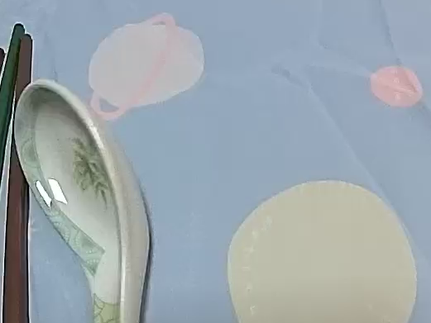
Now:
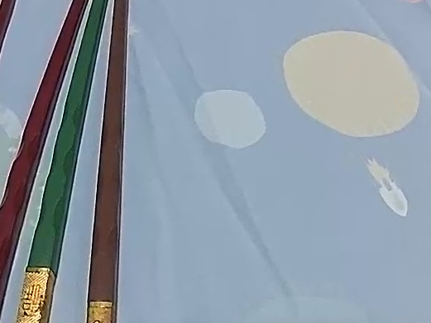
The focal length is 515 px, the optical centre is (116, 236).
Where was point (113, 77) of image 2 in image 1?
[9, 316]
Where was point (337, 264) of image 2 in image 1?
out of view
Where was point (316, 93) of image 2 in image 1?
[274, 310]
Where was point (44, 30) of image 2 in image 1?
out of view
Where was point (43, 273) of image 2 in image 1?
out of view
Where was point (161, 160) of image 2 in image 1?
out of view
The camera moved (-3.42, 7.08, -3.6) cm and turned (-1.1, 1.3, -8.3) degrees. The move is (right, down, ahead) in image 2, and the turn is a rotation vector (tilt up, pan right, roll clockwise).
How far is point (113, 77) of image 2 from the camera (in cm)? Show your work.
In image 1: (9, 316)
Lens distortion: too large to triangulate
Depth ≈ 17.4 cm
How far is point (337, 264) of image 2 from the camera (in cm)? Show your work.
In image 1: out of view, so can't triangulate
Depth ≈ 13.2 cm
